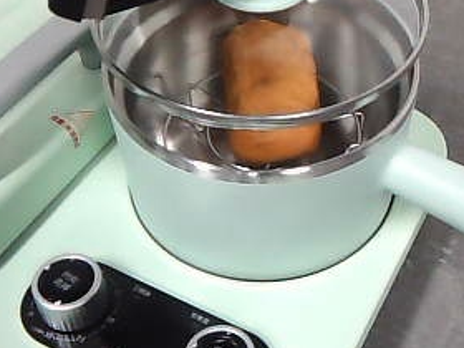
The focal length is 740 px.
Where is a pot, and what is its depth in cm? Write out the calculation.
Location: (241, 219)
Edges: (150, 233), (416, 88)
Size in pixels = sqrt((416 - 150)^2 + (233 - 88)^2) = 303 px
Real size ≈ 15.6 cm
Depth = focal length * real size / size in pixels = 740 * 15.6 / 303 = 38.1 cm
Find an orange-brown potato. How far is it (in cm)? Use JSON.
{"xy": [270, 65], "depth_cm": 36.7}
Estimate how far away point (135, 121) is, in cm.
34.1
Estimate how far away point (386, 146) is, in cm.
34.9
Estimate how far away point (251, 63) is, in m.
0.369
